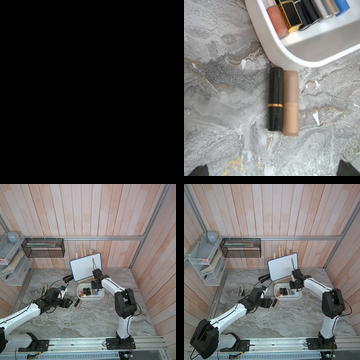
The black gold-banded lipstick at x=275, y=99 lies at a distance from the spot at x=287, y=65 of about 44mm.
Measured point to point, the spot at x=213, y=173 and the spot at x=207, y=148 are 26mm apart.
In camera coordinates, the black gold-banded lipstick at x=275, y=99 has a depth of 215mm.
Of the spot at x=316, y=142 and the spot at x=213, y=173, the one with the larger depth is the spot at x=316, y=142.
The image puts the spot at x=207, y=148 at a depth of 196mm.
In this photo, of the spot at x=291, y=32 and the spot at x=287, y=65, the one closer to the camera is the spot at x=287, y=65.
